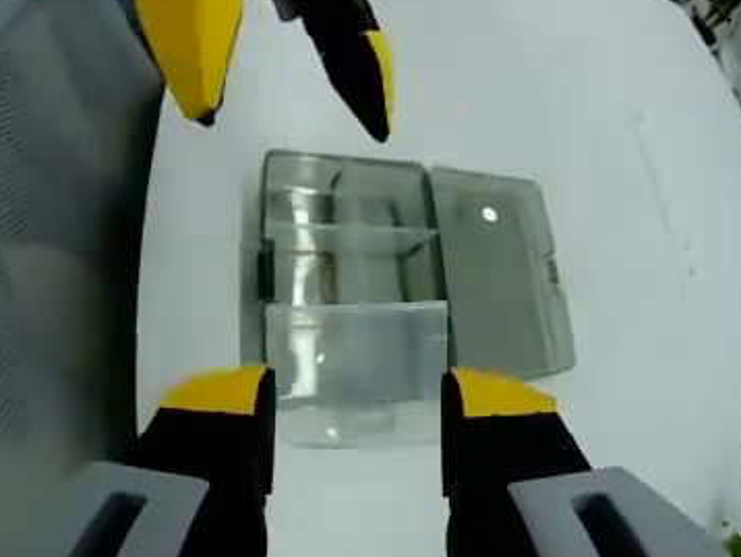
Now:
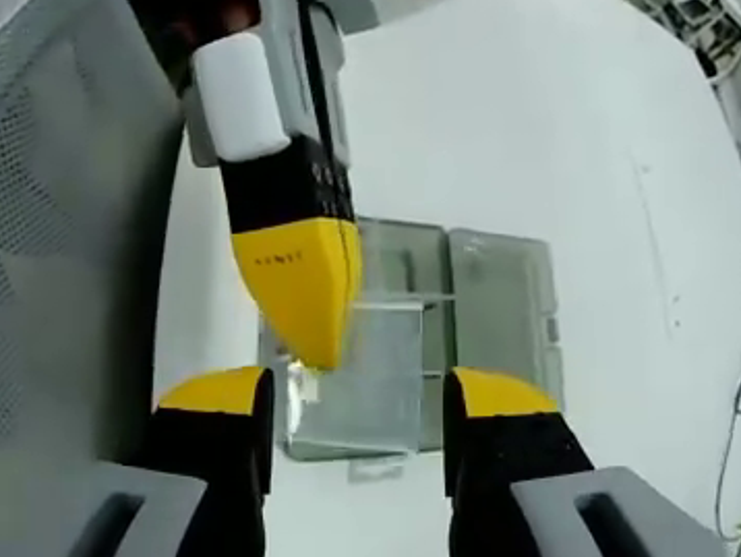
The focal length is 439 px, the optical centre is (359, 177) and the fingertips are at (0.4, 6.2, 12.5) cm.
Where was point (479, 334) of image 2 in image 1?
[471, 276]
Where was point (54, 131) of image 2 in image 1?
[36, 89]
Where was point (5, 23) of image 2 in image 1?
out of view
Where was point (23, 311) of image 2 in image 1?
[4, 279]
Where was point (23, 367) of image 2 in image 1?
[5, 347]
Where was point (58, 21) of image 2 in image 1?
out of view
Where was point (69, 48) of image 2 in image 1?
[45, 16]
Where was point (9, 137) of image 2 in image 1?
out of view
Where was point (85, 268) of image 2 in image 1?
[66, 232]
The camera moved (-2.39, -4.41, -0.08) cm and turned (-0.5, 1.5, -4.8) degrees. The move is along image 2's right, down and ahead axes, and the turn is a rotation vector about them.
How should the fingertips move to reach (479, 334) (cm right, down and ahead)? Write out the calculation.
Same point in image 1: (471, 276)
Lens distortion: too large to triangulate
Depth by eye ≈ 31.2 cm
Right of the camera ≈ 9.1 cm
Down from the camera ≈ 12.0 cm
Offset = (right, down, depth) - fingertips = (9.1, 12.0, 31.2) - (0.4, 6.2, 12.5) = (8.7, 5.8, 18.7) cm
If I closed now, would that point be between the fingertips? no
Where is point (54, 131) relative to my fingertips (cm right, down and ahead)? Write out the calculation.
Same point in image 1: (36, 89)
Lens distortion: too large to triangulate
Depth by eye ≈ 20.0 cm
Right of the camera ≈ -16.9 cm
Down from the camera ≈ -2.6 cm
Offset = (right, down, depth) - fingertips = (-16.9, -2.6, 20.0) - (0.4, 6.2, 12.5) = (-17.3, -8.8, 7.5) cm
If I closed now, would that point be between the fingertips? no
